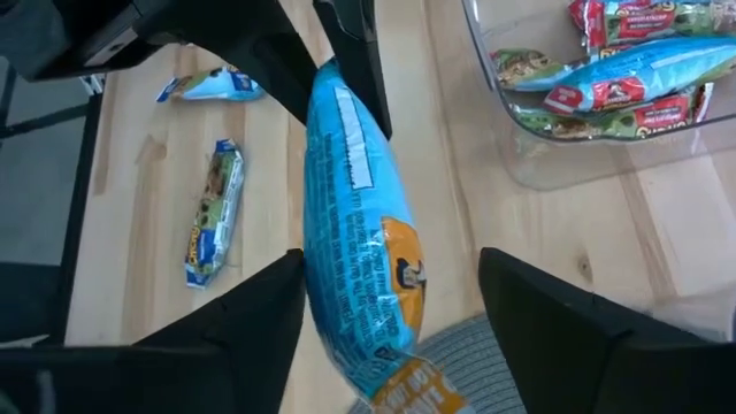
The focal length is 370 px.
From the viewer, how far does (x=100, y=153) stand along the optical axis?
0.404 metres

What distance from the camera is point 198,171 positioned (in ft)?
1.182

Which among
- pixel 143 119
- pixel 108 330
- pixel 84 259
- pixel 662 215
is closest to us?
pixel 662 215

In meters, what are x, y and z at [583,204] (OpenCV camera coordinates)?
(0.152, -0.002, 0.261)

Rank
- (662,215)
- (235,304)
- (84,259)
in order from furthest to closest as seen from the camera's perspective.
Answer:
(84,259)
(662,215)
(235,304)

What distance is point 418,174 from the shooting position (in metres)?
0.300

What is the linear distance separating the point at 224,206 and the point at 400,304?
27.4 centimetres

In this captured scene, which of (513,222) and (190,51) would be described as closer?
(513,222)

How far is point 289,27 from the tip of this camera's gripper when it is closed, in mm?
104

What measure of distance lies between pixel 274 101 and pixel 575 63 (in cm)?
25.5

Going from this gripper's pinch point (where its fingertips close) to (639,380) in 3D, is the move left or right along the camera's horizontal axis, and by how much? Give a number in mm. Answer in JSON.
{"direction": "right", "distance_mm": 28}

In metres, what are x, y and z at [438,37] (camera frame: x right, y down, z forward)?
(0.063, -0.150, 0.330)

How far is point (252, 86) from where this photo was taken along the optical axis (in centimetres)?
35.4

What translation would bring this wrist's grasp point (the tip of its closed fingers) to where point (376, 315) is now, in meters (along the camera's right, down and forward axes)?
(-0.009, 0.005, -0.029)

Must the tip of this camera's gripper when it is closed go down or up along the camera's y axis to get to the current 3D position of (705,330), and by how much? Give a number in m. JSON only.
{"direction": "down", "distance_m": 0.056}

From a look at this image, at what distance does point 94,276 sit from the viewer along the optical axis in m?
0.359

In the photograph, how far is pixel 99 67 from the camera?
0.147 m

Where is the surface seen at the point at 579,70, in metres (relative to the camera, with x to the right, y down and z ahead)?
(0.141, -0.091, 0.248)

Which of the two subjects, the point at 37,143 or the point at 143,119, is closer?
the point at 143,119

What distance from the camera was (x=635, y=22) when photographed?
247 mm

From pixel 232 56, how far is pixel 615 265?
25.7cm

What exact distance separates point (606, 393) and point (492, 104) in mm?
272

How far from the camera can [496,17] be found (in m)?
0.320

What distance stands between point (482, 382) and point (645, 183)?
0.175 m

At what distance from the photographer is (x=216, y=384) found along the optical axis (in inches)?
2.19

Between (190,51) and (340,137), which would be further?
(190,51)

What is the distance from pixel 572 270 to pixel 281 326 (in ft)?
0.757
